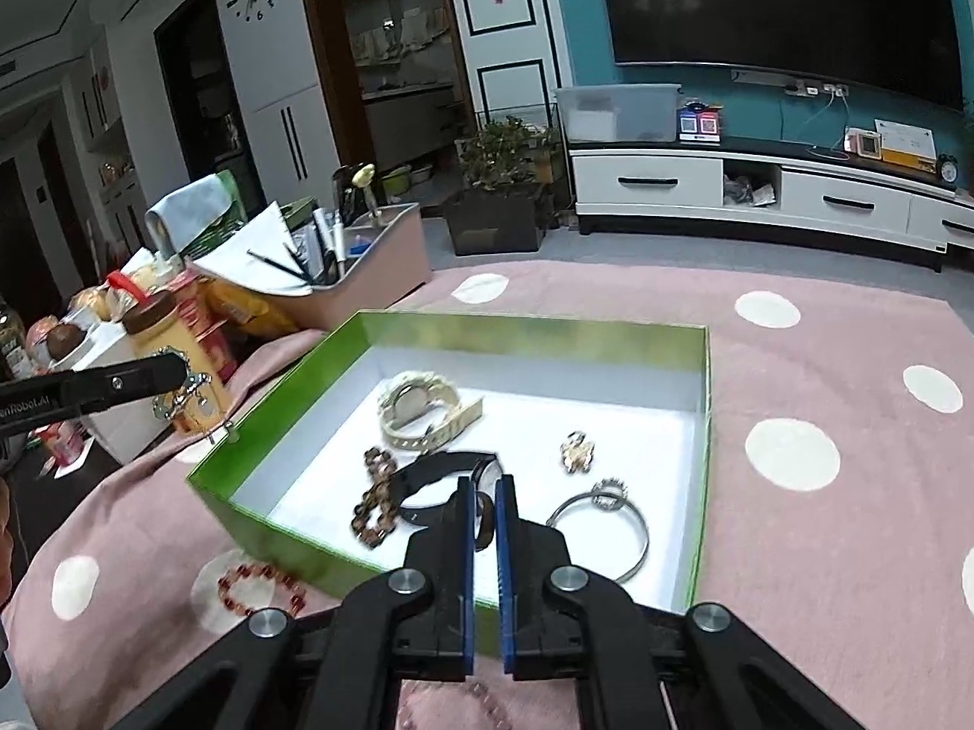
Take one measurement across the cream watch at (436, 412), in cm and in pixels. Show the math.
True size ≈ 7.6 cm
Edge pixels: (379, 412), (482, 412)
Size in the image = 482 - 379 = 103 px
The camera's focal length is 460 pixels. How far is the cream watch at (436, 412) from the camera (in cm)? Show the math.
Distance = focal length × true size / size in the image = 460 × 7.6 / 103 = 33.9 cm
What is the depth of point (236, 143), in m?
3.397
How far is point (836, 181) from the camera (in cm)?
123.3
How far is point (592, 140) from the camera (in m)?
1.599
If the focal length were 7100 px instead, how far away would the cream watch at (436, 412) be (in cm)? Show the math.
Distance = focal length × true size / size in the image = 7100 × 7.6 / 103 = 523.9 cm
